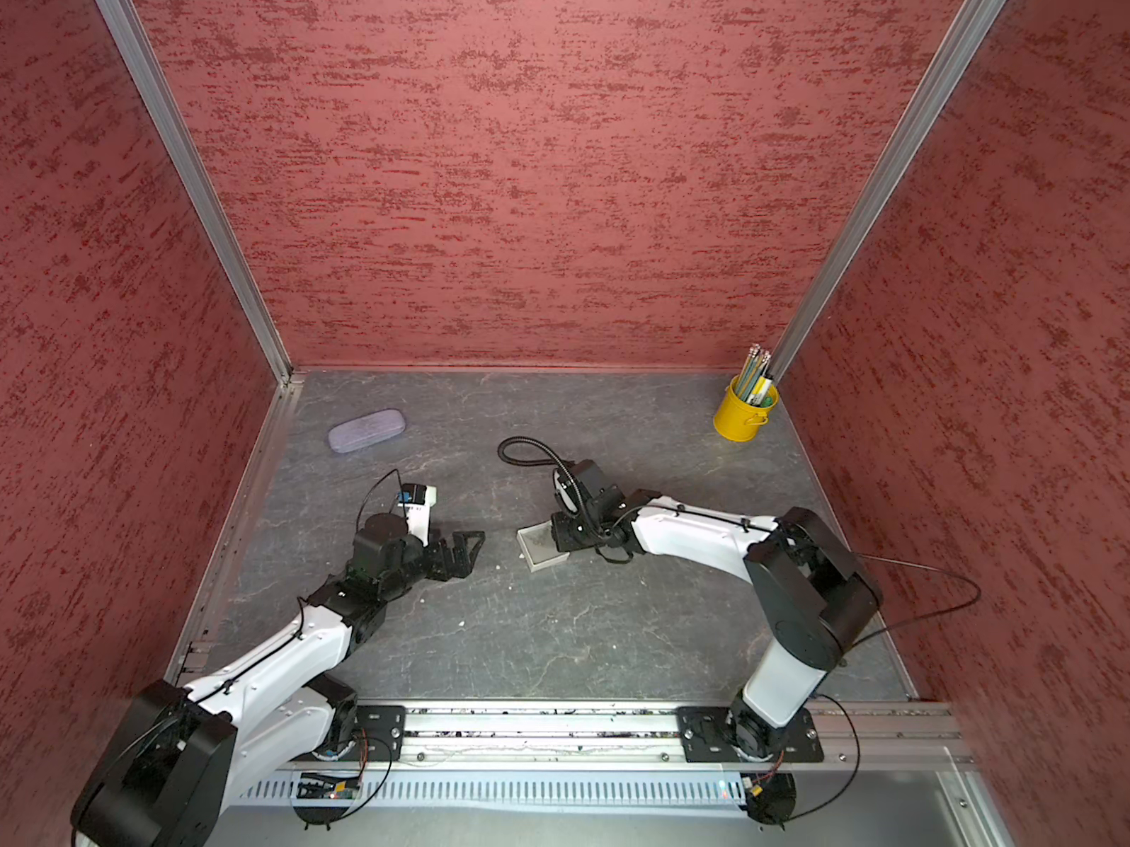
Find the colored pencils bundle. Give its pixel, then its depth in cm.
(754, 387), 105.0 cm
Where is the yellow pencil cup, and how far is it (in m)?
(733, 419), 1.055 m
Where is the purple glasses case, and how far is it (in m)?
(362, 430), 1.078 m
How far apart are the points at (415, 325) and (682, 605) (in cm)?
79.0
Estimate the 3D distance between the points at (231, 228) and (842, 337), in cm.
122.1
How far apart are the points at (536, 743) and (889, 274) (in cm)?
97.7
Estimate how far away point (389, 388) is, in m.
1.201
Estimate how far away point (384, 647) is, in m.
0.837
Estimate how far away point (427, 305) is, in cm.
112.0
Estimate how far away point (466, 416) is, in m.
1.145
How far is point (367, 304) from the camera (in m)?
1.121
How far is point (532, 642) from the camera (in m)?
0.842
